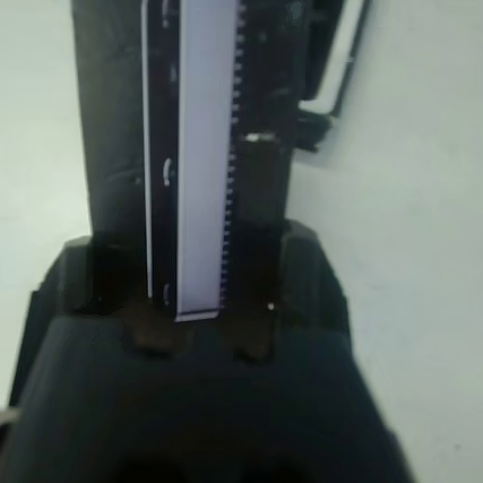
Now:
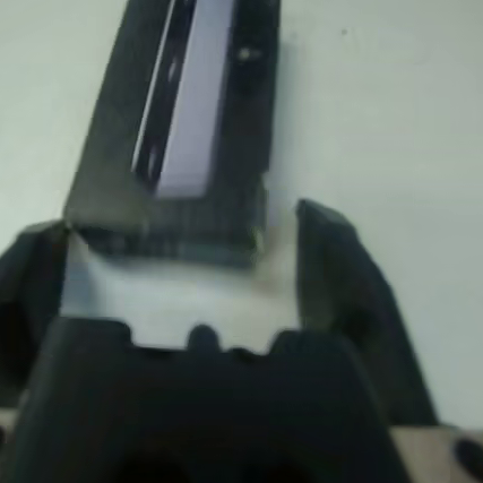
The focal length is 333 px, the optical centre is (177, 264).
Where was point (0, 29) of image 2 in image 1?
out of view
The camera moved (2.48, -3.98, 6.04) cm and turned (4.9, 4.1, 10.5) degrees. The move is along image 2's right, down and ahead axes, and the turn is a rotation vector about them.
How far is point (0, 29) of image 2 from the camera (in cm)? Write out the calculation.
Same point in image 1: out of view, so can't triangulate
Estimated depth: about 16.6 cm
